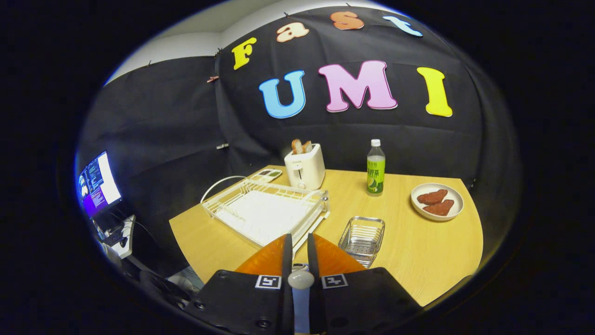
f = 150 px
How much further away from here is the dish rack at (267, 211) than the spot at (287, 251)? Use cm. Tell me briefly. The dish rack at (267, 211) is farther by 39.2 cm.
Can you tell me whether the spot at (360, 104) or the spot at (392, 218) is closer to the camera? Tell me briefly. The spot at (392, 218).
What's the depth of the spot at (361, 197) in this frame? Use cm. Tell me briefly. It's 49.6 cm away.
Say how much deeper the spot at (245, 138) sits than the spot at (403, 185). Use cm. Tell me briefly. Something like 53.8 cm.
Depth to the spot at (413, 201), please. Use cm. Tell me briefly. Somewhere near 35.3 cm.
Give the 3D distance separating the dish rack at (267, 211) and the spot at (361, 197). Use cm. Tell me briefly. I'd say 32.9 cm.
